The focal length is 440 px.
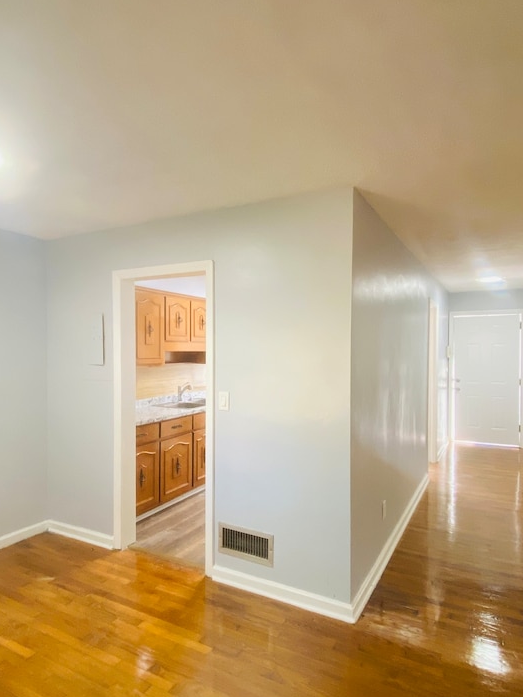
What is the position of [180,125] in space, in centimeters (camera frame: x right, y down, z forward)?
(-31, -86, 174)

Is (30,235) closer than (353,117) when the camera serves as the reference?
No

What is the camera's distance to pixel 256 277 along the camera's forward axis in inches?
105

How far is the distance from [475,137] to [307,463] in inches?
68.8

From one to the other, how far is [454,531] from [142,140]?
12.0 feet

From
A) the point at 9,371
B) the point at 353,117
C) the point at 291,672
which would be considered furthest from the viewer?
the point at 9,371

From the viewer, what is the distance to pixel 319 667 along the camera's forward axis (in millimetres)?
2018

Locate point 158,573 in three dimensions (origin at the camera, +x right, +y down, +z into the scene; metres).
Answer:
(-0.69, 1.50, 2.87)

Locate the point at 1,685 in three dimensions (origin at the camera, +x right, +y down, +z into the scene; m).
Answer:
(-1.15, 1.49, 1.86)

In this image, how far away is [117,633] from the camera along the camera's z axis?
2239 millimetres

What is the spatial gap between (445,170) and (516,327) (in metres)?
5.61

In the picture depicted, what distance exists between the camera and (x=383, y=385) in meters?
3.07

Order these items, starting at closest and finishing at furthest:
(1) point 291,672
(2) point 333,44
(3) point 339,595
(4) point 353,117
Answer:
1. (2) point 333,44
2. (4) point 353,117
3. (1) point 291,672
4. (3) point 339,595

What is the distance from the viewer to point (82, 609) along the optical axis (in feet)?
8.06

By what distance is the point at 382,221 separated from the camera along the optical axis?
2998mm

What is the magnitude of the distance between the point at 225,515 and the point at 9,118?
2334 mm

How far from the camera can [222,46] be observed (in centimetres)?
129

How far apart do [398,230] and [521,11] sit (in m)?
2.13

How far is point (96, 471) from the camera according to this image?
332cm

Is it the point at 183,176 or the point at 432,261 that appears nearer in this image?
the point at 183,176

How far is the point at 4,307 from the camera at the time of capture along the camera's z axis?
3280 mm

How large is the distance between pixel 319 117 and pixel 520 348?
6.42m

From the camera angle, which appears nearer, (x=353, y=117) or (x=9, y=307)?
(x=353, y=117)
